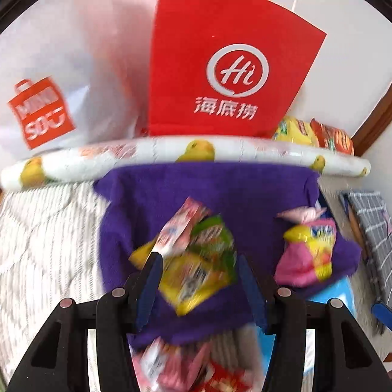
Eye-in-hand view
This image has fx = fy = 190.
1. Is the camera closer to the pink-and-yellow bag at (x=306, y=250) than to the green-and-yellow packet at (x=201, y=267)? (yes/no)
No
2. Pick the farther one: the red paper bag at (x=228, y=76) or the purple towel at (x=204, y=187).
The purple towel
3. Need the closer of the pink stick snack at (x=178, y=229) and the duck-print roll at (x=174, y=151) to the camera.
The pink stick snack
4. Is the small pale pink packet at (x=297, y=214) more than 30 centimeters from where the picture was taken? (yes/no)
No
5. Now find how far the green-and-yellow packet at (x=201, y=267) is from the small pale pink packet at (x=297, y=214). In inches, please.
6.5 inches
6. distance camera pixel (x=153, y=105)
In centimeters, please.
23.5 centimeters
